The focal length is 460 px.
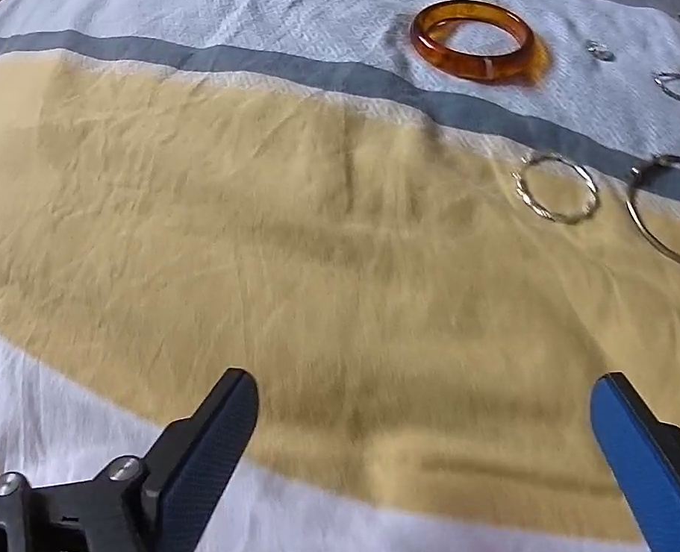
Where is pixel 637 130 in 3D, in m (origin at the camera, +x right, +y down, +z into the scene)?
(0.159, -0.079, 0.203)

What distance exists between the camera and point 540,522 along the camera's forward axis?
0.426 ft

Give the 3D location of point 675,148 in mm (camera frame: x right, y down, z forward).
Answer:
(181, -69, 196)

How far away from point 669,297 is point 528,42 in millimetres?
165

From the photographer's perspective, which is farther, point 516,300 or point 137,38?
point 137,38

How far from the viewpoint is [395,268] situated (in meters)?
0.176

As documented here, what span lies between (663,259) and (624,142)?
74mm

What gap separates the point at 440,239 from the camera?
18.0 cm

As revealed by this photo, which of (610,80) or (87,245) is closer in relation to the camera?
(87,245)

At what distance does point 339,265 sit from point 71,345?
119 millimetres

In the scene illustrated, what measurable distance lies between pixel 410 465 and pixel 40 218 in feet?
0.670

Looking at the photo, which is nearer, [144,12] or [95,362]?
[95,362]

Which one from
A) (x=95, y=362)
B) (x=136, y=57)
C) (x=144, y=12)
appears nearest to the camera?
(x=95, y=362)

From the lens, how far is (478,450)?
145mm

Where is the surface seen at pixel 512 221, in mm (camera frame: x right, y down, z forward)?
(71, -23, 182)

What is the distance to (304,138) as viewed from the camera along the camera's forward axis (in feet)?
0.675

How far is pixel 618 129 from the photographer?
0.205 metres

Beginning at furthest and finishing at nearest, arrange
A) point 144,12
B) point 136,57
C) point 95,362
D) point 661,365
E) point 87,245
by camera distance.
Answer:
1. point 144,12
2. point 136,57
3. point 87,245
4. point 95,362
5. point 661,365

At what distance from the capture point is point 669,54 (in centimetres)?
22.9

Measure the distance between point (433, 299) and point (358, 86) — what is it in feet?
0.394

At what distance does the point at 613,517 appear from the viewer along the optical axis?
0.413 feet

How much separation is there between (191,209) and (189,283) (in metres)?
0.035

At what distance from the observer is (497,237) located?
0.178 metres
